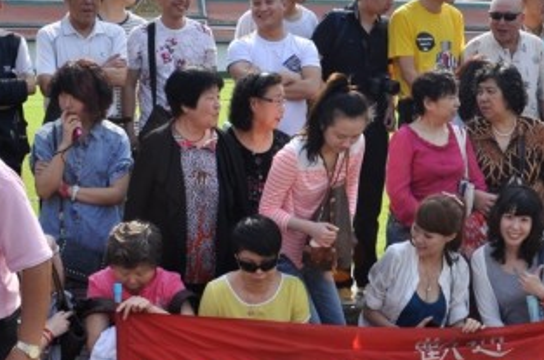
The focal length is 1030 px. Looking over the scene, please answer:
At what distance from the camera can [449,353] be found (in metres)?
4.37

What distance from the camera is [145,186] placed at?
4514 millimetres

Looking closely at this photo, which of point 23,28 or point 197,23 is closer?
point 197,23

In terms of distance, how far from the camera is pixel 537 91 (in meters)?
6.00

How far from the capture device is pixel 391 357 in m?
4.32

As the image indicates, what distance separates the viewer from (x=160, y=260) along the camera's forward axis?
4.51 metres

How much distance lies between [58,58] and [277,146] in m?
1.39

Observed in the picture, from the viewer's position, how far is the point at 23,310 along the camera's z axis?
118 inches

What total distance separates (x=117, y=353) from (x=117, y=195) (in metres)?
0.95

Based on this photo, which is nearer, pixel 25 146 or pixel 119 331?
pixel 119 331

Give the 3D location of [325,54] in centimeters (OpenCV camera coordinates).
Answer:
(32, -73, 600)

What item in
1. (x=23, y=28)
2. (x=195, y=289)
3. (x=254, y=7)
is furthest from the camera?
(x=23, y=28)

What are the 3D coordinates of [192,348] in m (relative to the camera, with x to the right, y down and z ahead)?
(-0.30, 0.64, 4.04)

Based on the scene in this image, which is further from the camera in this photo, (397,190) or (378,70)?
(378,70)

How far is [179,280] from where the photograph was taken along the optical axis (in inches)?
170

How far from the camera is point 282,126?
5691 millimetres

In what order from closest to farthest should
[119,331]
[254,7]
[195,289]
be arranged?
[119,331] < [195,289] < [254,7]

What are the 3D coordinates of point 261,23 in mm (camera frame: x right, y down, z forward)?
(-58, -860, 5631)

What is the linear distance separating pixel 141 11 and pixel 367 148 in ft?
113

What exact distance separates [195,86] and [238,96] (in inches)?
12.6

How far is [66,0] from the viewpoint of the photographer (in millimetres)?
5709

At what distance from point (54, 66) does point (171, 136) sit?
1.44 meters

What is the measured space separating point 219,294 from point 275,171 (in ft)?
2.12
